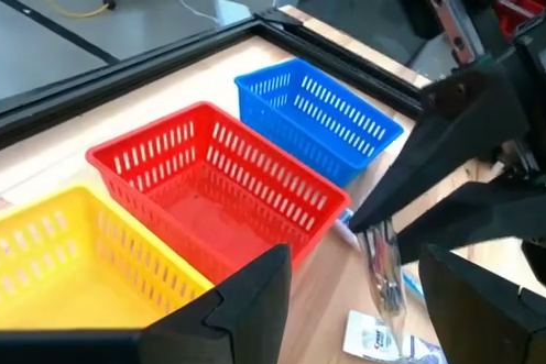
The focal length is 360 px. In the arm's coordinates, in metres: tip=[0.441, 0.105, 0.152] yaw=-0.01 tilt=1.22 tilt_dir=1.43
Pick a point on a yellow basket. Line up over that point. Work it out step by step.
Yellow basket: pixel (74, 269)
Going straight down, the gripper lands: below the image
Error right in the image: about -0.129 m
Error up in the image: about 0.070 m
Image right, in the arm's axes = (cos(yaw), sin(yaw)) = (cos(-0.01), sin(-0.01)) = (1.000, -0.010)
Image up, in the arm's axes = (-sin(yaw), cos(yaw)) = (0.010, 1.000)
Move = error right * image right + error up * image up = -0.129 * (1.000, -0.010) + 0.070 * (0.010, 1.000) = (-0.128, 0.071) m
Target = tip + move = (0.441, 0.105) + (-0.128, 0.071) = (0.313, 0.176) m
Length of the move = sqrt((-0.128)^2 + 0.071^2) = 0.146 m
Lined up already (within 0.02 m)? 0.146 >= 0.02, so no
